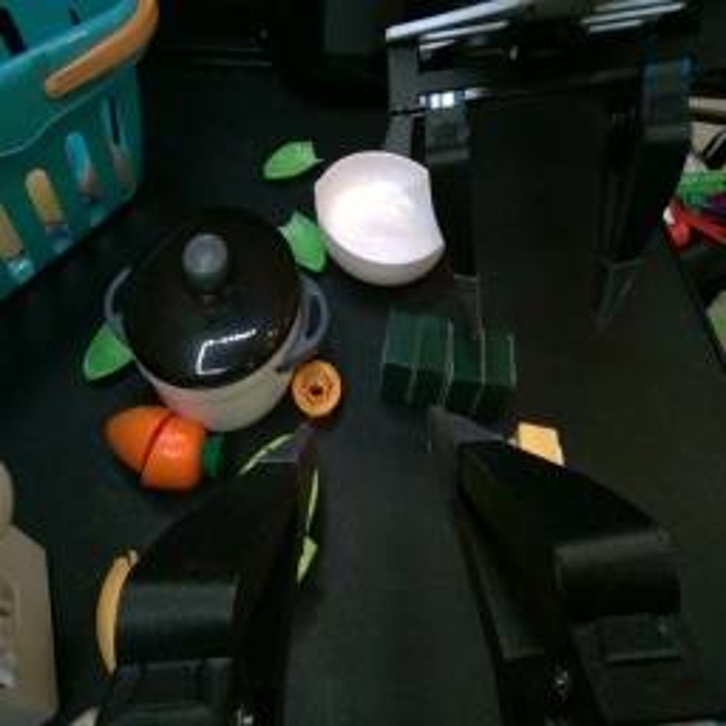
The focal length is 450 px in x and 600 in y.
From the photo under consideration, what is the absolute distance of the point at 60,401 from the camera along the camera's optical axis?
0.314m

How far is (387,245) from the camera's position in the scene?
15.37 inches

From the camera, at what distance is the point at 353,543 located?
0.284 meters

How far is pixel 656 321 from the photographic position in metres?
0.378

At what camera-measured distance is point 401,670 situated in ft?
0.837

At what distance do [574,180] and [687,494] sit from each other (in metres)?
0.252

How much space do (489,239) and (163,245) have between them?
275 millimetres

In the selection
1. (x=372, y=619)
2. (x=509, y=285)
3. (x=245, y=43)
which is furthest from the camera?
(x=245, y=43)

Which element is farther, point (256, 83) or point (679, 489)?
point (256, 83)

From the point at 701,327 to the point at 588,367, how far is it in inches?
4.59

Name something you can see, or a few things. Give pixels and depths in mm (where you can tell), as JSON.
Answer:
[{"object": "dark green block", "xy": [446, 361]}, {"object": "black pot", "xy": [205, 313], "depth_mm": 267}, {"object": "white bowl", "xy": [378, 216], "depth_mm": 405}]

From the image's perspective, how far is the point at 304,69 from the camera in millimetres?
488

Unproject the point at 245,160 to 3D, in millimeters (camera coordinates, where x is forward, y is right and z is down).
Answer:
(437, -118, -153)

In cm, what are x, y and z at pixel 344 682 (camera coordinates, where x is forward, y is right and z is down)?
(25.1, -1.1, 13.5)

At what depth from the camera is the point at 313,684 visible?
25.0 cm

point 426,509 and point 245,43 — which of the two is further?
point 245,43

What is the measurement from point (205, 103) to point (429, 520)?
1.312ft

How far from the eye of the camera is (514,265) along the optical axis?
0.396 metres
